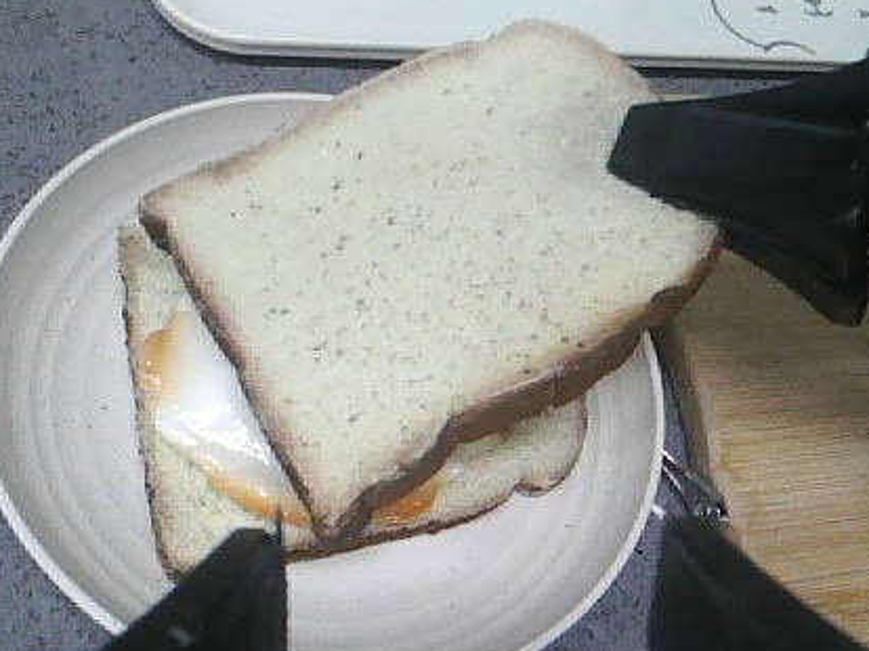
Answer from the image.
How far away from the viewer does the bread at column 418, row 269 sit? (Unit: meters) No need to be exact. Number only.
0.26
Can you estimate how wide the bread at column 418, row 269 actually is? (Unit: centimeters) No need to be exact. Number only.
11
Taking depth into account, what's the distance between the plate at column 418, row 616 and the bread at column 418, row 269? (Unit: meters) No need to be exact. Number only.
0.10
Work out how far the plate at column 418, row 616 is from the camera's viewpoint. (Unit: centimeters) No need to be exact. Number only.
29
